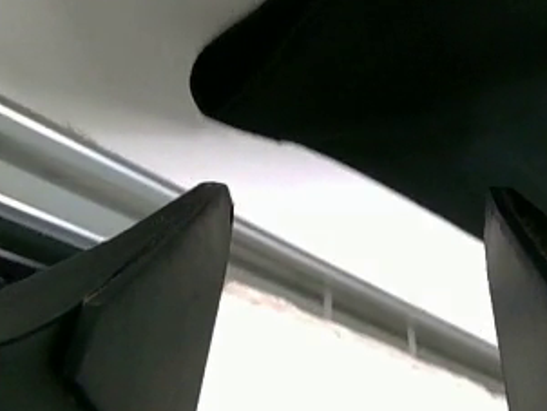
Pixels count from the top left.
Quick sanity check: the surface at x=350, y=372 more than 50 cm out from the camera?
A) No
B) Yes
A)
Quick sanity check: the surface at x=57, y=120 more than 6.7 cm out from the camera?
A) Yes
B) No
A)
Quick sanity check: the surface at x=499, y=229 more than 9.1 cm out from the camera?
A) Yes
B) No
A)
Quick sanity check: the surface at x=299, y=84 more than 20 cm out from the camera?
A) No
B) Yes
A)
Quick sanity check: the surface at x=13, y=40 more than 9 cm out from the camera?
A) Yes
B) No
A)
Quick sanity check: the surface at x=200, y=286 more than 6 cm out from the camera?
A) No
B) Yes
B)
